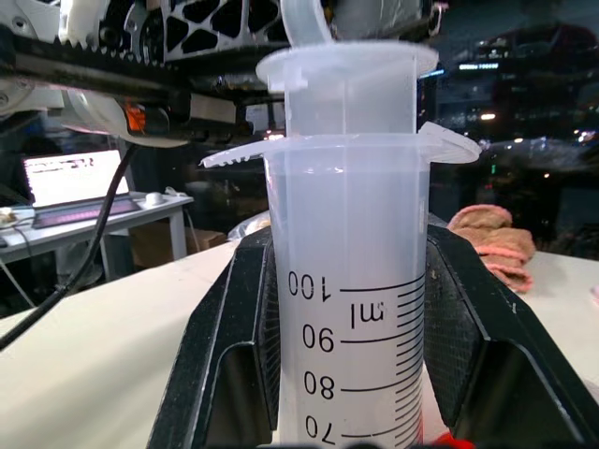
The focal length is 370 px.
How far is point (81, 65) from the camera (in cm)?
9.2
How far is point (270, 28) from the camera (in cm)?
8.4
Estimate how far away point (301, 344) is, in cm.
7.5
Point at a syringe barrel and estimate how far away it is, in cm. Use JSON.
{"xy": [348, 198], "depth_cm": 6.7}
